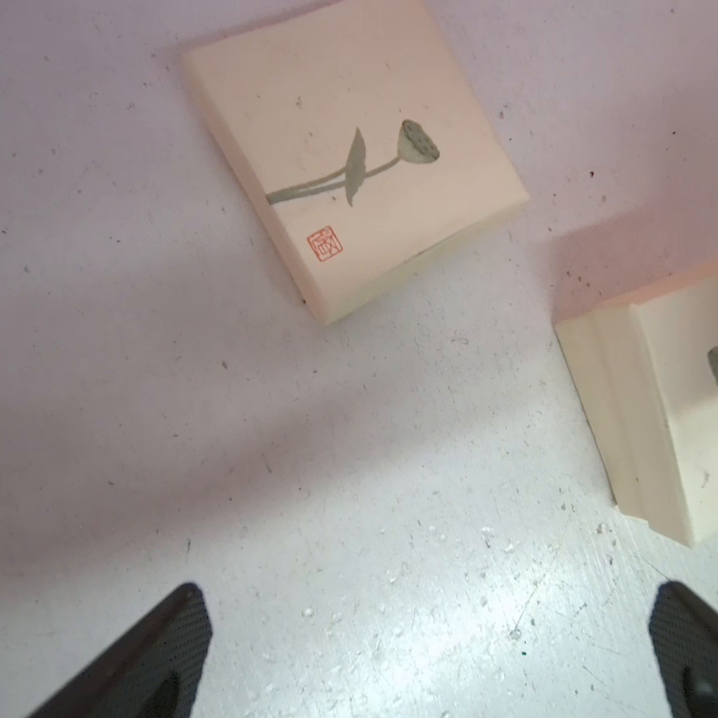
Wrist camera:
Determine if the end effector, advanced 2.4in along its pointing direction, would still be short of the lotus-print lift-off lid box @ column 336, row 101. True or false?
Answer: true
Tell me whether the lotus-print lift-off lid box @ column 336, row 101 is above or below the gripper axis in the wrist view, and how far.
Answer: 3.5in up
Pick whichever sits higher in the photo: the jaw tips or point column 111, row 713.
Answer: the jaw tips
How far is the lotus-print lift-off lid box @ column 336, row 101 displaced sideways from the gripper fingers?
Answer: 1.2in left
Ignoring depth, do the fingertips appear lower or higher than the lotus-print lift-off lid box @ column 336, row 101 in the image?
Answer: lower
